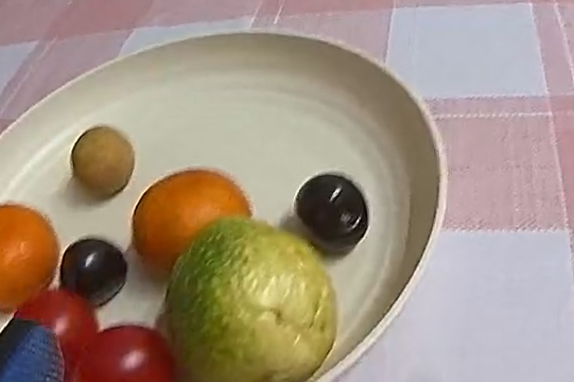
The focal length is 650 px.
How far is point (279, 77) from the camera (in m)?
0.297
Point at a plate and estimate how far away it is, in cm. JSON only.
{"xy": [273, 110], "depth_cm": 29.1}
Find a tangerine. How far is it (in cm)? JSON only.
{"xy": [7, 249], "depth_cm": 22.1}
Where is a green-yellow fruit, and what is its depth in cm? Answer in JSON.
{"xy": [249, 301], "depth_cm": 16.8}
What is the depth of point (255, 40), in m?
0.303
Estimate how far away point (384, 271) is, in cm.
21.8
